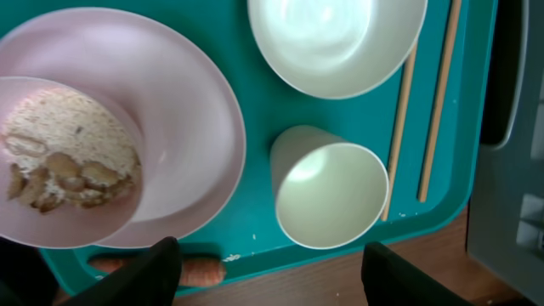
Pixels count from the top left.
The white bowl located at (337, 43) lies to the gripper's right.
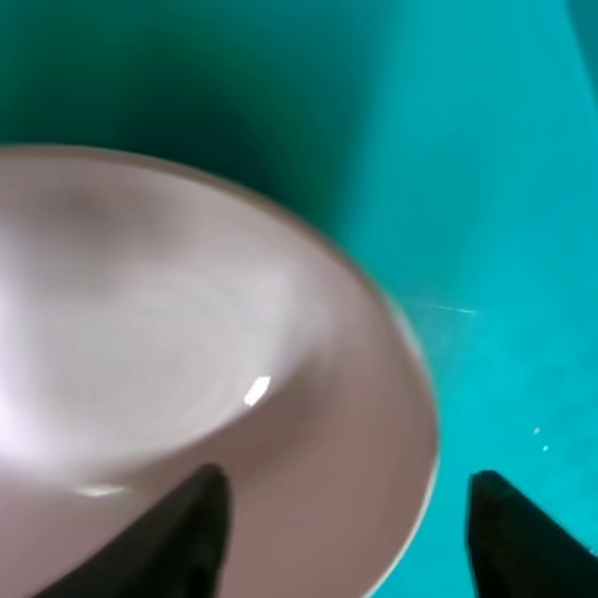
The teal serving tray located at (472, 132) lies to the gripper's right.
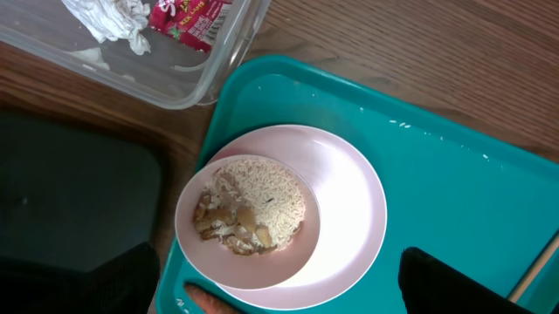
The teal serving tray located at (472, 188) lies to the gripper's right.
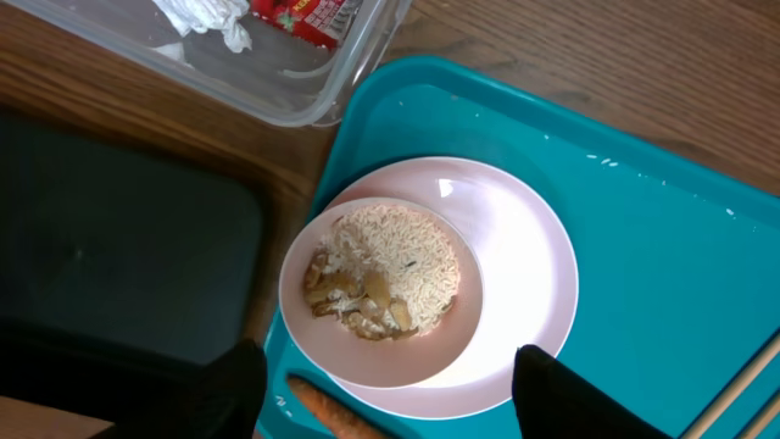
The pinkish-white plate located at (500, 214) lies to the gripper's right.
